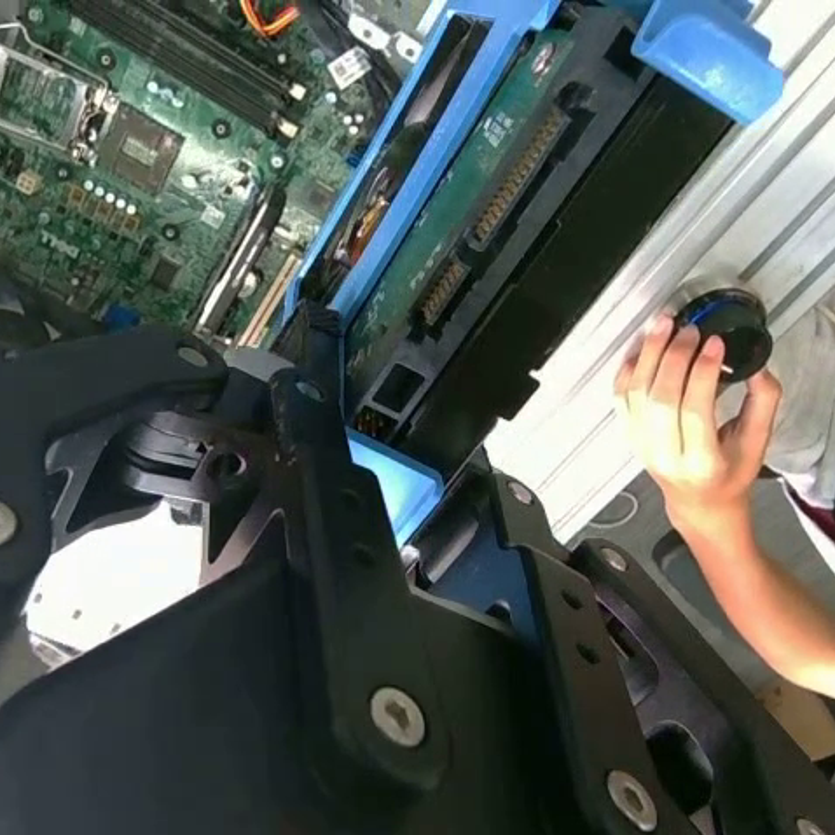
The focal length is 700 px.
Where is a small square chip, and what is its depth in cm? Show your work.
Position in the image: (138, 149)
Opposite edges: (109, 134), (170, 167)
Apparent span = sqrt((170 - 109)^2 + (167 - 134)^2) = 69 px
True span: about 4.1 cm
Depth = focal length * true span / apparent span = 700 * 4.1 / 69 = 41.6 cm
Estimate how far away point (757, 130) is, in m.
0.43
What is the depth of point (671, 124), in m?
0.10
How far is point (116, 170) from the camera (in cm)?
43.3
